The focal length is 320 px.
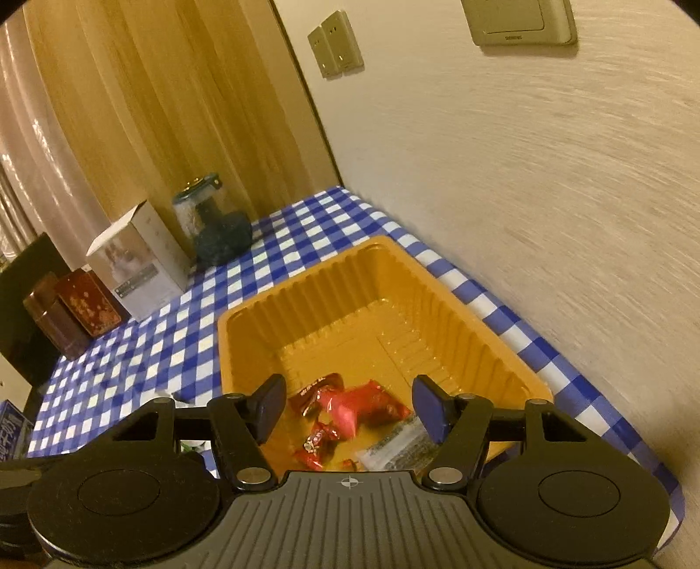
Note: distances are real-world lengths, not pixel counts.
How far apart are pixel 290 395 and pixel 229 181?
502mm

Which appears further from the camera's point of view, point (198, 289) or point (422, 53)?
point (198, 289)

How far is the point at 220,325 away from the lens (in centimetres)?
33.5

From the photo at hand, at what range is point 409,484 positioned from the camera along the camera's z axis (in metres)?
0.055

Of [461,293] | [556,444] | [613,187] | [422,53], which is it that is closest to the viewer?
[556,444]

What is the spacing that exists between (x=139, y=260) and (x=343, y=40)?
0.492 m

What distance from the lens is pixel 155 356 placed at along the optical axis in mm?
457

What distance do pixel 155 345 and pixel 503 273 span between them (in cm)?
52.4

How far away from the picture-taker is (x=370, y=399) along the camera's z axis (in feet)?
0.848

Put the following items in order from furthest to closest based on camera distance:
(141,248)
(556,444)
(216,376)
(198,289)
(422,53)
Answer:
(198,289), (141,248), (216,376), (422,53), (556,444)

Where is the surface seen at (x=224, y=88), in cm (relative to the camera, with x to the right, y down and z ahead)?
(-24.8, -42.5, 51.1)

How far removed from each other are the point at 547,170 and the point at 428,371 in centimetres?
19.7

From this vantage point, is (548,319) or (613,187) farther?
(548,319)

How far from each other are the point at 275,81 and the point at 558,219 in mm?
601

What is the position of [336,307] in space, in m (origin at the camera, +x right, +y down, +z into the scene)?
(-0.015, 0.006, 0.373)

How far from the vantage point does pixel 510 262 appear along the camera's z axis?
0.274m

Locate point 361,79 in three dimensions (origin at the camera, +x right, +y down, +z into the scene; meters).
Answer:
(0.015, -0.291, 0.354)

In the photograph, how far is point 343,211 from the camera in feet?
1.952

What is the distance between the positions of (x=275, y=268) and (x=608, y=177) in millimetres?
475

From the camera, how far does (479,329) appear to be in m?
0.225

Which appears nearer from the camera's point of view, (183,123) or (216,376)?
(216,376)

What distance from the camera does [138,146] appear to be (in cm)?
50.3

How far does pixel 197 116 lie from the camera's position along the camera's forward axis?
1.715 ft
